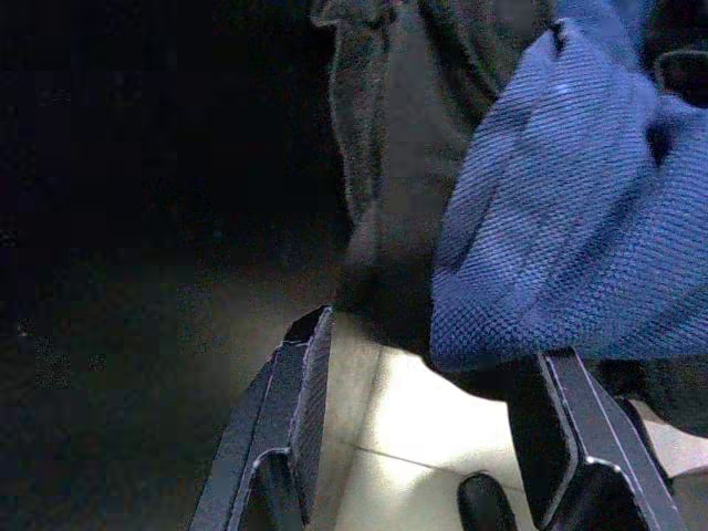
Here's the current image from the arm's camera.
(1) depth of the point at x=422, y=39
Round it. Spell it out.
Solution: five inches
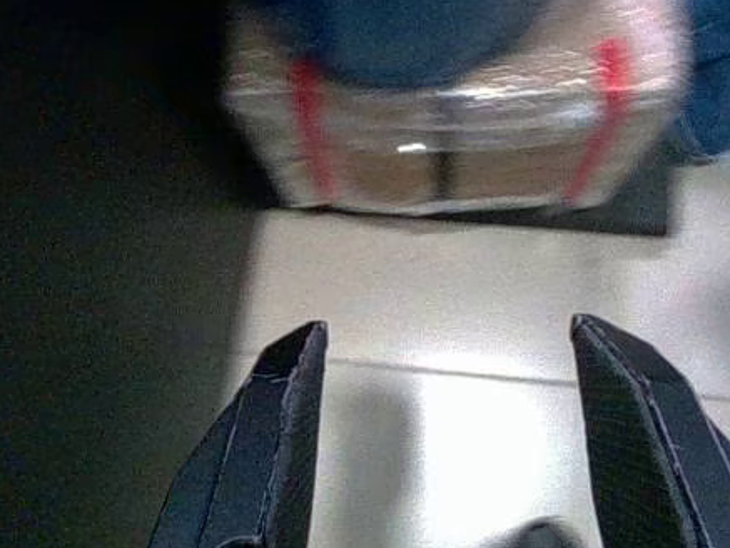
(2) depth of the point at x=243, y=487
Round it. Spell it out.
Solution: three inches
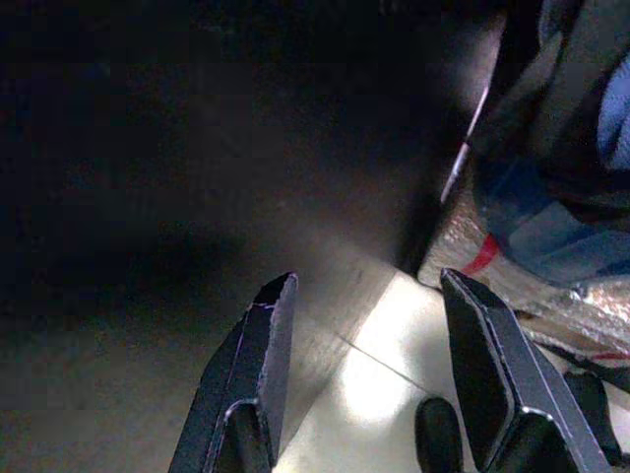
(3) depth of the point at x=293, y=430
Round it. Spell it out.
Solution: twenty-four inches
